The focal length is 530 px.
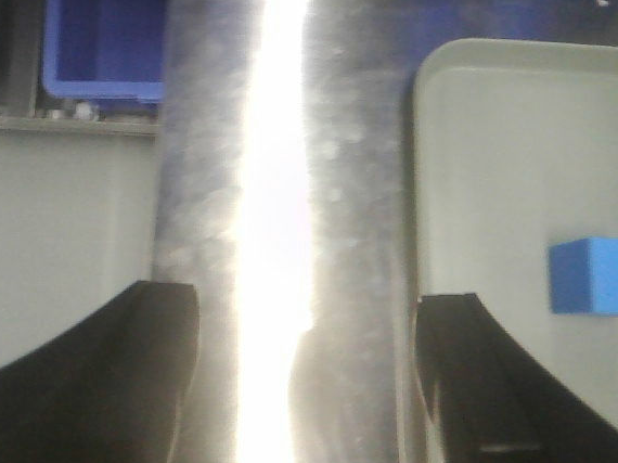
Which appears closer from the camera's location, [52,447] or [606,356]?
[52,447]

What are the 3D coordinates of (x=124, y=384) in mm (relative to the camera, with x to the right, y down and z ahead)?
(-30, 25, 91)

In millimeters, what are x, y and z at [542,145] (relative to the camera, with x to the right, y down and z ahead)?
(127, -47, 293)

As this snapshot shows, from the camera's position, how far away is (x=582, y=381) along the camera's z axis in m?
0.275

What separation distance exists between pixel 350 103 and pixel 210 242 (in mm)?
106

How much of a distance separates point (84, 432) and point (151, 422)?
0.064 ft

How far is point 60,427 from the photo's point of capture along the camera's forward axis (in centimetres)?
7.3

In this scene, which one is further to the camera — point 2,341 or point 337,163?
point 2,341

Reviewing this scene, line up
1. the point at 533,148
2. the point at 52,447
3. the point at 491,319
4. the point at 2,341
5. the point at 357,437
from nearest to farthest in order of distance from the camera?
1. the point at 52,447
2. the point at 491,319
3. the point at 357,437
4. the point at 533,148
5. the point at 2,341

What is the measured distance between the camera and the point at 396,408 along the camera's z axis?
267 mm

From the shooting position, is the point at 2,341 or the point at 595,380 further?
the point at 2,341

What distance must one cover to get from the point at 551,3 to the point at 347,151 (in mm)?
156

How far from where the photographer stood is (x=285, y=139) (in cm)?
28.1

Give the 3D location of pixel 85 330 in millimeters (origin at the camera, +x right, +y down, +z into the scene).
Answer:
(-38, 17, 93)

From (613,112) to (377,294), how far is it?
0.168 m

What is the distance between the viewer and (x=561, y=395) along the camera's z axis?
83mm

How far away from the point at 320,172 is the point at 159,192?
3.24 inches

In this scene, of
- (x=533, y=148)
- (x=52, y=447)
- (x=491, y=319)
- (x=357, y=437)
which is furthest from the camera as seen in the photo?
(x=533, y=148)

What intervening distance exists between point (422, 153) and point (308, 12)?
0.103 meters

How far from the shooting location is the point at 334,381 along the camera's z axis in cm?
26.5

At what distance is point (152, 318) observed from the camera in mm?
104

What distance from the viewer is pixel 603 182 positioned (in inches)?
11.53

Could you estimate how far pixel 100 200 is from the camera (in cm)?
101.3
